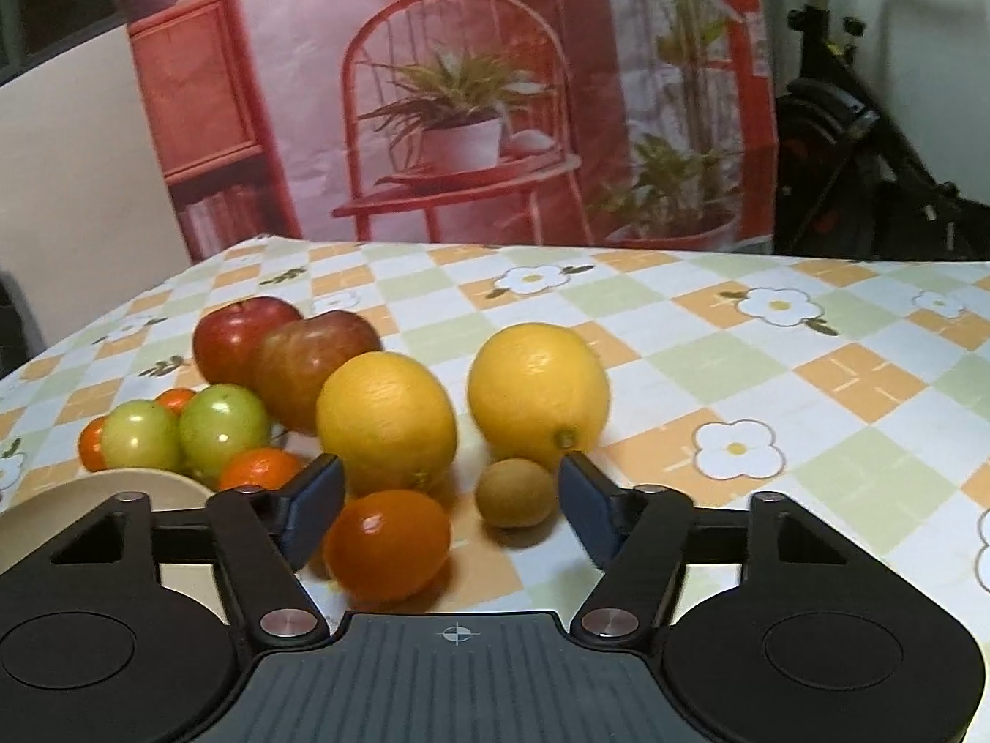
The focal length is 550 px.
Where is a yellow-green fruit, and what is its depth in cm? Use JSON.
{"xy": [514, 492], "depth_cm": 18.3}
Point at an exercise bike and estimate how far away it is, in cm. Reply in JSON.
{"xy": [855, 191], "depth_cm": 91.2}
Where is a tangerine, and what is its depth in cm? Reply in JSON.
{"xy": [388, 544], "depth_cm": 16.0}
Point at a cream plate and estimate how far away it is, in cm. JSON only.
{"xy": [34, 521], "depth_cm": 20.1}
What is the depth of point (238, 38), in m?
0.763
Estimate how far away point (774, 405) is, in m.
0.218
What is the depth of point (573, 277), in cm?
39.6
